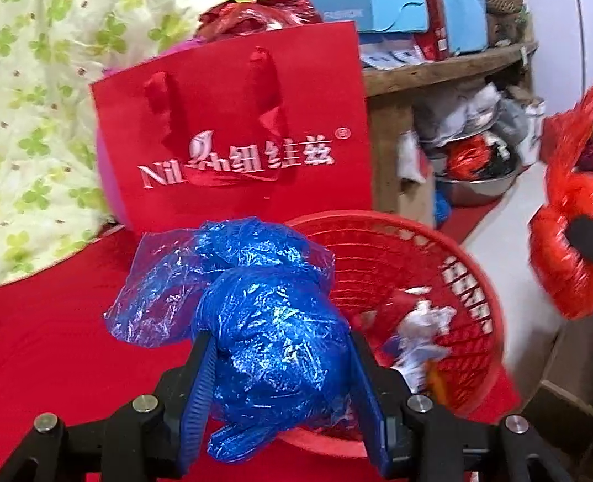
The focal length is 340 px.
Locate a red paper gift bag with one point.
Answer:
(234,133)

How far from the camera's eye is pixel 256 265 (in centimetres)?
12.9

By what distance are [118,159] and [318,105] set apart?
0.907 feet

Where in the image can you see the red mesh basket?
(460, 272)

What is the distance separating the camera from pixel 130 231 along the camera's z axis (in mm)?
705

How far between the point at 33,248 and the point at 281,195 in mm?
744

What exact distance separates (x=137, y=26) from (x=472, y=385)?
2.646 feet

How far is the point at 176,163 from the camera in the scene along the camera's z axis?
41.0 centimetres

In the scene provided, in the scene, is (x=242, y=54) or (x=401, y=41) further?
(x=401, y=41)

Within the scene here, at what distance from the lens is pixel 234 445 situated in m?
0.10

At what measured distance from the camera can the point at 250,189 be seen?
0.42 m

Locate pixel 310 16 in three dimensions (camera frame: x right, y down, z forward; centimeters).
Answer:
(2.6, -35.9, 45.7)

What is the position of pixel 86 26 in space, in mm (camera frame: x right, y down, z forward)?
(-474, -506, 558)

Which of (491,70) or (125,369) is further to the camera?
(491,70)

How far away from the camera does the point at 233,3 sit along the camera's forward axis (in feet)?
1.52

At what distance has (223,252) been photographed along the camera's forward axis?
0.442 ft

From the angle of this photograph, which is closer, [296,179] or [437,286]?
[437,286]

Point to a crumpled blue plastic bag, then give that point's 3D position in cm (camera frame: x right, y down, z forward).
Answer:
(272, 332), at (-0.7, 2.9, 10.5)

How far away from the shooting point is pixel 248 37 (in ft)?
1.05

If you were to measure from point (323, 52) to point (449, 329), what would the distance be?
31.2 cm

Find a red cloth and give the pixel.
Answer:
(1,398)
